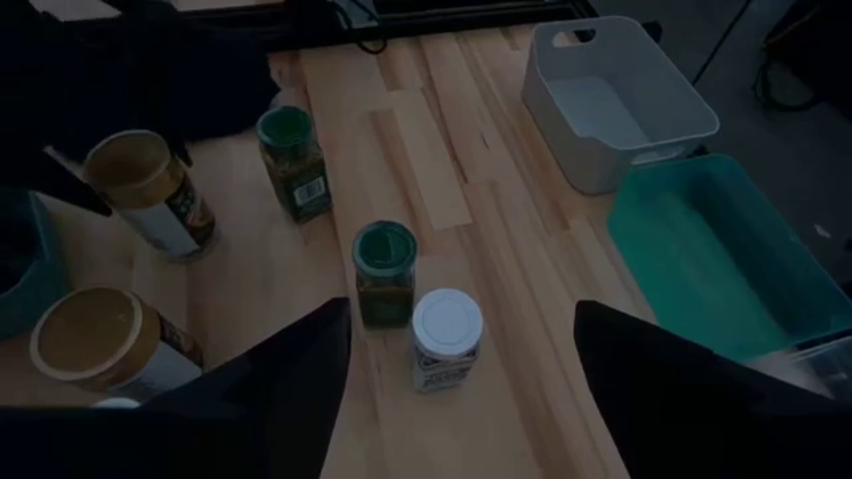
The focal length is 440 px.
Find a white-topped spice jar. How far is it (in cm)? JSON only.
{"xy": [447, 314], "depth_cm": 27.5}
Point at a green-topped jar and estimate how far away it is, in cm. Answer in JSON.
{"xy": [386, 244], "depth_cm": 29.9}
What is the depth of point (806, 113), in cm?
188.6
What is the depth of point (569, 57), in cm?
53.5
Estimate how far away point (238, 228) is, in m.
0.419
